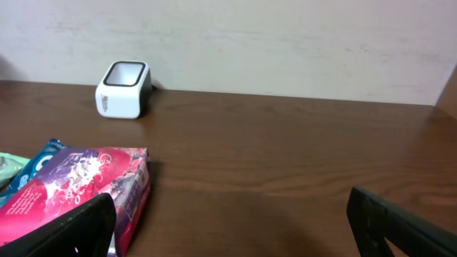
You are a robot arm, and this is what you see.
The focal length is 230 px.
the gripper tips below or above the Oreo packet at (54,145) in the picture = below
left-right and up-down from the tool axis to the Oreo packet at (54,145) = left 10 inches, down 4 inches
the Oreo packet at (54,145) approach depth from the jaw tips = 9 inches
